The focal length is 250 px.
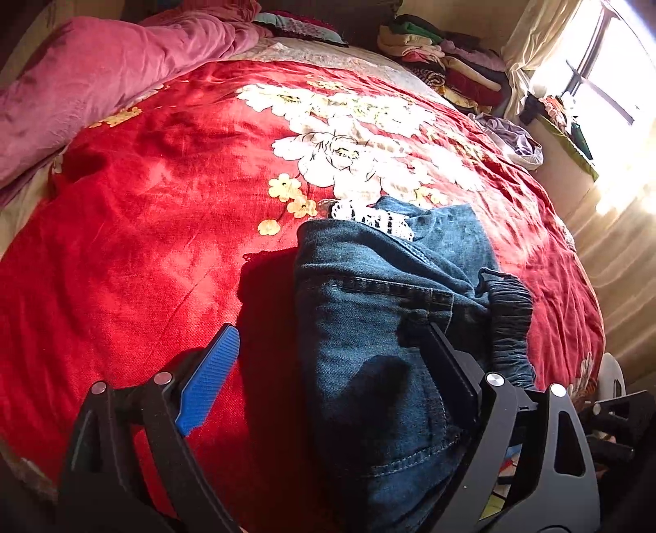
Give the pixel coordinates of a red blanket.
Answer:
(156, 229)

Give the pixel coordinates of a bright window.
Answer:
[615,82]

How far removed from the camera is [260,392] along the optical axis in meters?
0.12

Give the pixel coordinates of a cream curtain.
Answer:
[533, 44]

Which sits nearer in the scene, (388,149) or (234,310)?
(234,310)

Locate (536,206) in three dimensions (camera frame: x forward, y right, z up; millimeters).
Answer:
(339, 382, 103)

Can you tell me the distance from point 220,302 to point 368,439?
4.21 inches

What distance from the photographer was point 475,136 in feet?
1.64

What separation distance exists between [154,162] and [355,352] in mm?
232

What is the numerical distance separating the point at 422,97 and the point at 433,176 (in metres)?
0.47

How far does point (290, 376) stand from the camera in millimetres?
125

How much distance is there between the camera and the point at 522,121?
4.189 ft

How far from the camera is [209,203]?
175 mm

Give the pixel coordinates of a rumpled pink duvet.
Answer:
(102, 78)

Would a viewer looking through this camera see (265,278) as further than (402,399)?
Yes

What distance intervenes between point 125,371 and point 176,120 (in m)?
0.24

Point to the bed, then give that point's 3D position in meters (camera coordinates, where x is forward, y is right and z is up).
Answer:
[143, 245], at (0.140, -0.126, 0.011)

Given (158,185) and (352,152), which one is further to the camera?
(352,152)

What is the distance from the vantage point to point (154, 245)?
0.14m

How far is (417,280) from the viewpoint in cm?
12.5

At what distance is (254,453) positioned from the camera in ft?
0.32

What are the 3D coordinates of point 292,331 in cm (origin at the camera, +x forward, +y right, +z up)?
(13.9, -2.0, -3.9)
